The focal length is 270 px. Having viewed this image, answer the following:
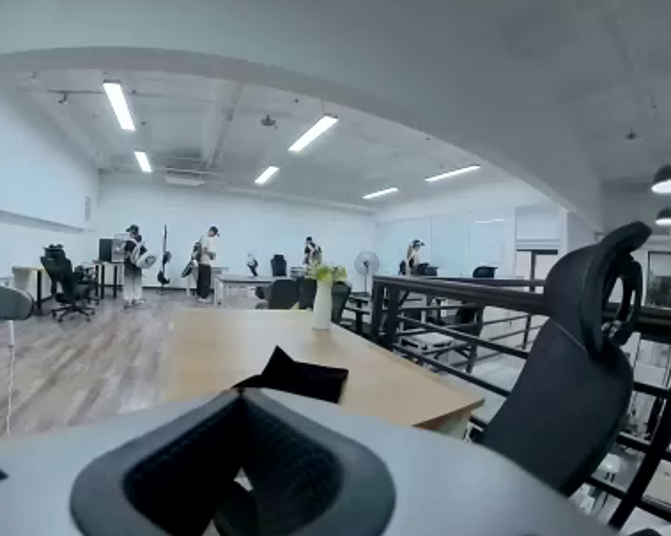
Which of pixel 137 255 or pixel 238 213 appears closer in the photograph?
pixel 137 255

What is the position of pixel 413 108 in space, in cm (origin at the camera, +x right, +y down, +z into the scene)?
(59.3, -107.9, 175.2)

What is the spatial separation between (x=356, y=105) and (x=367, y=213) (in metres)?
5.036

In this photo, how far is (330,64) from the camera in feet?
4.575

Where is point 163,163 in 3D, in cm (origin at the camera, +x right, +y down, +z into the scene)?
(-352.4, -227.1, 460.4)

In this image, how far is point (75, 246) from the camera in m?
3.603

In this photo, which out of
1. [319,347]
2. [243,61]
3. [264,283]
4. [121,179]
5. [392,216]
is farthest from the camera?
[392,216]

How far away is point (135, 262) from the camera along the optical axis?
3.588 meters

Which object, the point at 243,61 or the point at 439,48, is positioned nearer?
the point at 243,61

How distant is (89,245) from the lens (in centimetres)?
402.9

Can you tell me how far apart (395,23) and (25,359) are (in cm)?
413.2

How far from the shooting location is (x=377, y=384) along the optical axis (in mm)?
735

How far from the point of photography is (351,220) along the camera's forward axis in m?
6.526

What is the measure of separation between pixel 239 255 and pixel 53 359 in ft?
13.790

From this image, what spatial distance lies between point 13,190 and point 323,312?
403.3 cm

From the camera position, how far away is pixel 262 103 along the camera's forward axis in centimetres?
369.9

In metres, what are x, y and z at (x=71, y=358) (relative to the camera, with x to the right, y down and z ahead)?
(-2.305, 0.895, 1.590)

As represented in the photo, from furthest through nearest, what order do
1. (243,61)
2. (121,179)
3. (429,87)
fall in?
(121,179), (429,87), (243,61)

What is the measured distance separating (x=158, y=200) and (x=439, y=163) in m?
6.222

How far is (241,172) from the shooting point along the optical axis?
527.5 centimetres

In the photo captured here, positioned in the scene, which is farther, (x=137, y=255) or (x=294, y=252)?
(x=294, y=252)

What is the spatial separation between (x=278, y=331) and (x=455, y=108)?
84.25 inches

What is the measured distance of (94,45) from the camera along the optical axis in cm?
71.4
